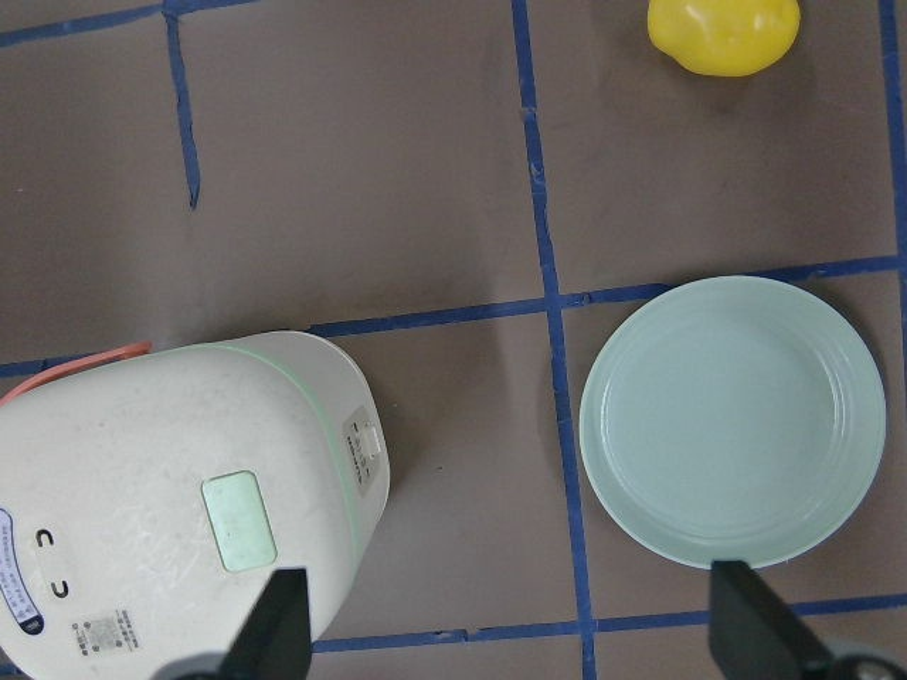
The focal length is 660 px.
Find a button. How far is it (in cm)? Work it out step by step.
Pixel: (238, 522)
Edges: (226, 475), (252, 568)
Span in pixels = √((252 - 226)² + (568 - 475)²) = 97 px
Physical span ≈ 4.5 cm
Distance = focal length · physical span / span in pixels = 660 · 4.5 / 97 = 30.6 cm
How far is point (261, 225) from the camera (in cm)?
47.4
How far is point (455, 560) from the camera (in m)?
0.49
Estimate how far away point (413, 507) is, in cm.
48.6
